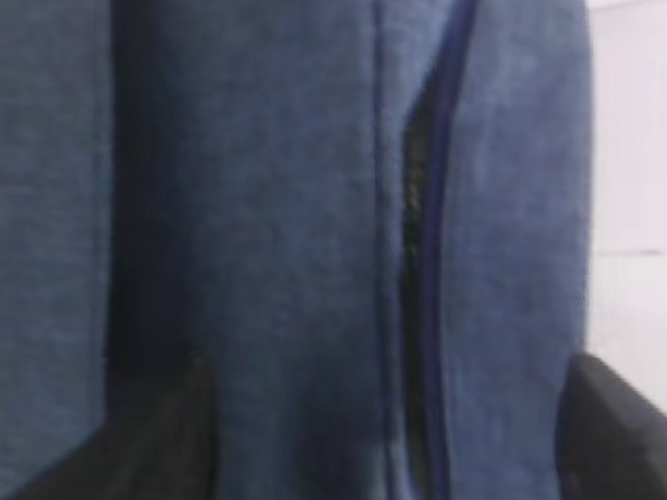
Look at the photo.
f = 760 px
### For alignment with the bag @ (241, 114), how much vertical motion in the tool frame does the gripper need?
Up by 4.8cm

### need to line the fingers up with the bag, which way, left or right?
Left

